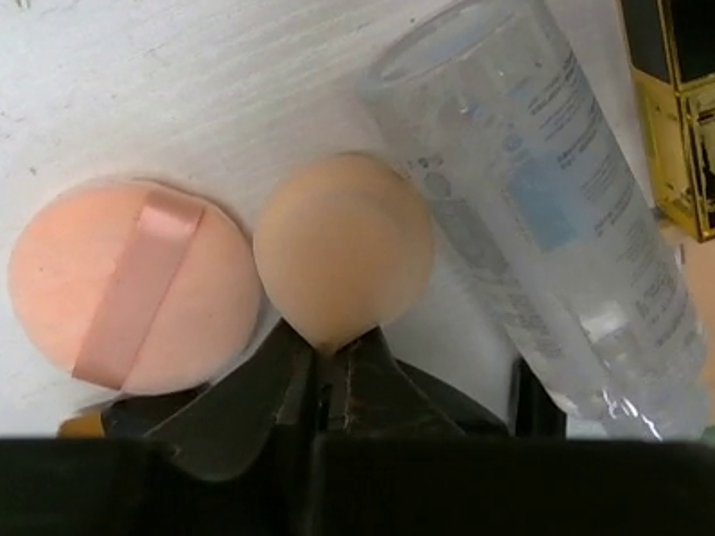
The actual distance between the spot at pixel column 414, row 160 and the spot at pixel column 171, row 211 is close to 5.9 cm.
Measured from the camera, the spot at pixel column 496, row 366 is 19.7 cm away.
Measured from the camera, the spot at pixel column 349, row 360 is 10.9 cm away.
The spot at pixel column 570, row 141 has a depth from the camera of 13.9 cm.
